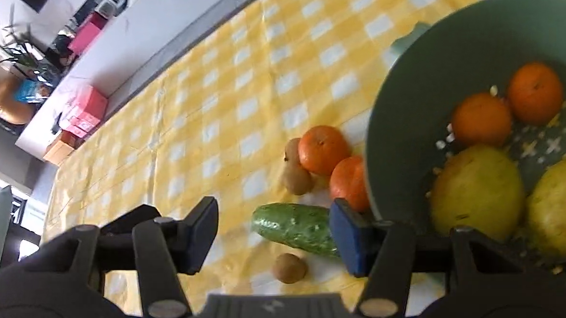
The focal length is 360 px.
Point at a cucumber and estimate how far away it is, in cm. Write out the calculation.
Pixel: (302, 227)
Endpoints: (292, 247), (302, 204)
Size in the image = sqrt((302 - 292)^2 + (247 - 204)^2) = 44 px
True size ≈ 3.4 cm
Distance from the camera = focal length * true size / size in the image = 360 * 3.4 / 44 = 27.8 cm
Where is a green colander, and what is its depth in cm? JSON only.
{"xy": [467, 57], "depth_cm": 23.0}
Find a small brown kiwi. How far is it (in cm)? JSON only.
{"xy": [288, 268], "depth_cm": 26.7}
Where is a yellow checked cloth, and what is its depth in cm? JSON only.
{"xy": [302, 57], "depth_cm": 42.7}
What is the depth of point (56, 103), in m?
2.054
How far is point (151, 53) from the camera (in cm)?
189.3
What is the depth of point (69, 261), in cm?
7.2
